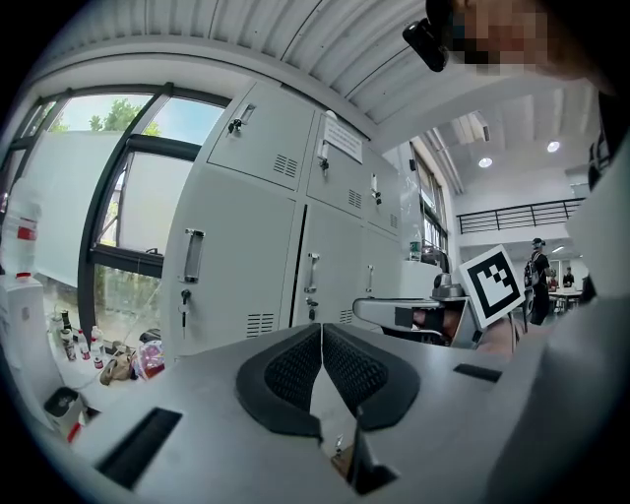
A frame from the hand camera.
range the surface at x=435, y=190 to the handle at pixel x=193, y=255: 621.6 cm
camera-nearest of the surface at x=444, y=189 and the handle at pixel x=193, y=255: the handle at pixel x=193, y=255
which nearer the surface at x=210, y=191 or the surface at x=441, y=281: the surface at x=441, y=281
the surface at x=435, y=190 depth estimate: 416.3 cm
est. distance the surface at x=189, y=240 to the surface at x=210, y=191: 11.8 cm
